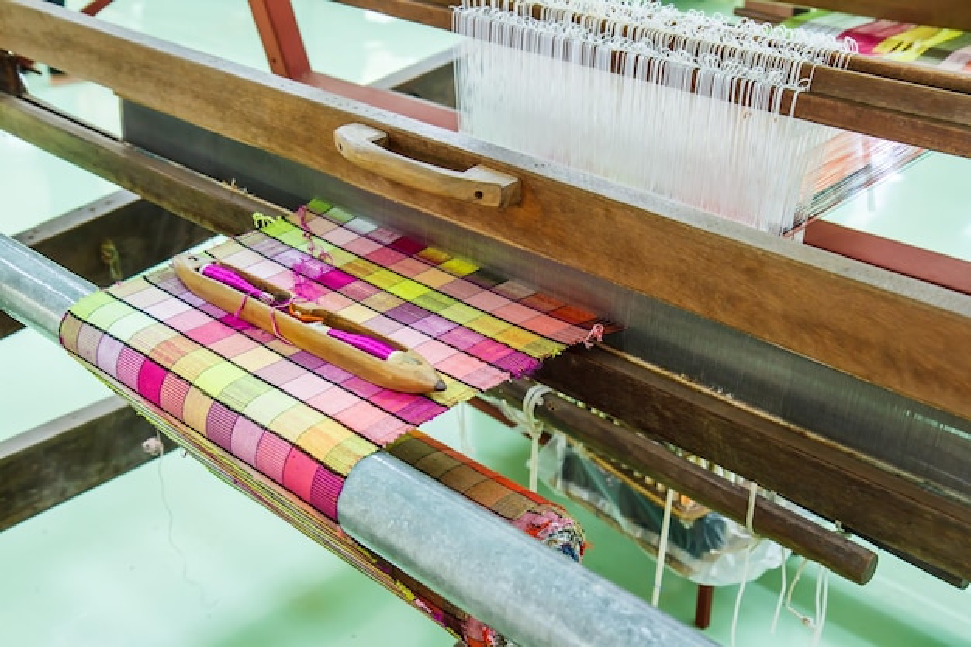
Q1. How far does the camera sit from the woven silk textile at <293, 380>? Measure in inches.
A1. About 66.7 in.

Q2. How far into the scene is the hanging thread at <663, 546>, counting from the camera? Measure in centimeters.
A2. About 205.4 cm.

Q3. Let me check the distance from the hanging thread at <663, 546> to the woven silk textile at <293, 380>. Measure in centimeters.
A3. About 59.5 cm.

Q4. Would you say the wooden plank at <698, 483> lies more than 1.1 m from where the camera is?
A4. Yes.

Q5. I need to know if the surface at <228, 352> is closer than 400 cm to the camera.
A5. Yes.

